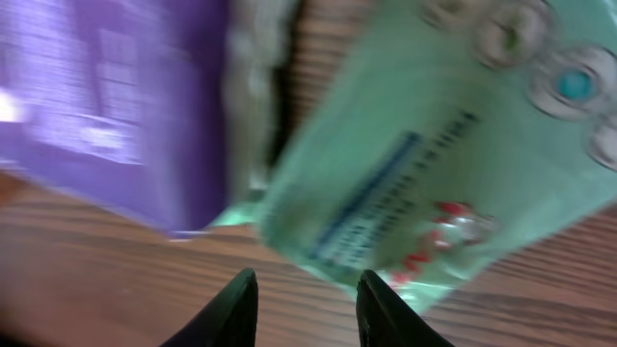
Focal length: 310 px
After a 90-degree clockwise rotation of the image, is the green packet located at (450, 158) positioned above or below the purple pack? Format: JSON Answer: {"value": "below"}
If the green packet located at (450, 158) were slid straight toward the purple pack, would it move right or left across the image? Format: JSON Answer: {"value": "left"}
